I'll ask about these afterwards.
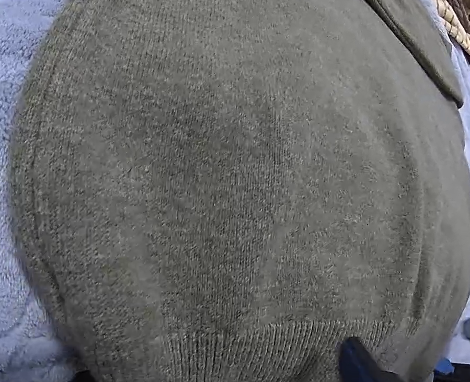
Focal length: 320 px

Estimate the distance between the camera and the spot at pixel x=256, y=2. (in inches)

5.3 inches

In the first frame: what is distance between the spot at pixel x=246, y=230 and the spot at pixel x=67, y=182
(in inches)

2.1 inches

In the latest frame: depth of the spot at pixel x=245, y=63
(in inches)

4.5 inches

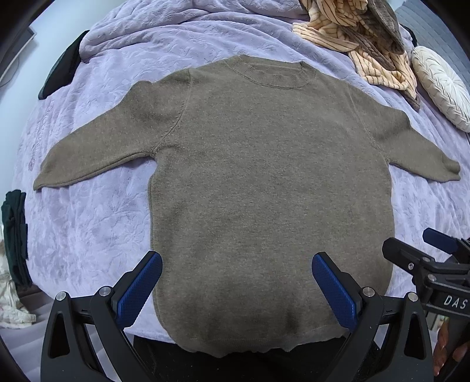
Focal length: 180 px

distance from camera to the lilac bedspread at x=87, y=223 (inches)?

9.1 inches

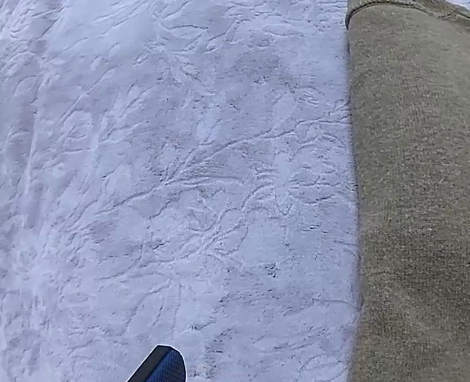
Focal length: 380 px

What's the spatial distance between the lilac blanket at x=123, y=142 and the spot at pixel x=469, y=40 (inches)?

10.2 inches

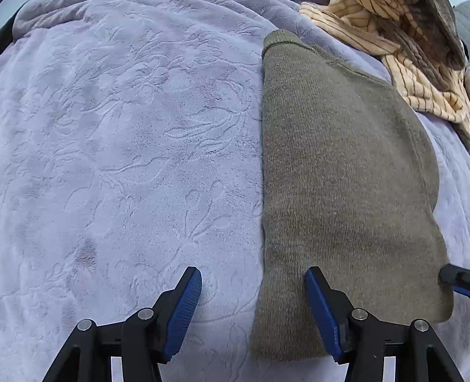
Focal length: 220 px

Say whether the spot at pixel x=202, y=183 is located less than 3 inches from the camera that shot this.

no

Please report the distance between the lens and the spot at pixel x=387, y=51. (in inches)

10.4 inches

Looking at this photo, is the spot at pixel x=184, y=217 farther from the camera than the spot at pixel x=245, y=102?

no

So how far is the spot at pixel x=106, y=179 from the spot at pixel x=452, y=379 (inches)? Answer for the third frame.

9.8 inches

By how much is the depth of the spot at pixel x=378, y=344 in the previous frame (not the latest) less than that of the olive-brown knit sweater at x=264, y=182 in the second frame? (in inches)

3.4 inches

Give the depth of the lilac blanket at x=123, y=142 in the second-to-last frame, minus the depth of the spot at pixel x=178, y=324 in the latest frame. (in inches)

7.4 inches

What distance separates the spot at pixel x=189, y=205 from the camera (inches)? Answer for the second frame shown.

9.5 inches

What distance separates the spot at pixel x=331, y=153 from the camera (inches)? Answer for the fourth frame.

5.5 inches

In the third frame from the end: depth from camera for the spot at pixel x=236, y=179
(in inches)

9.7 inches

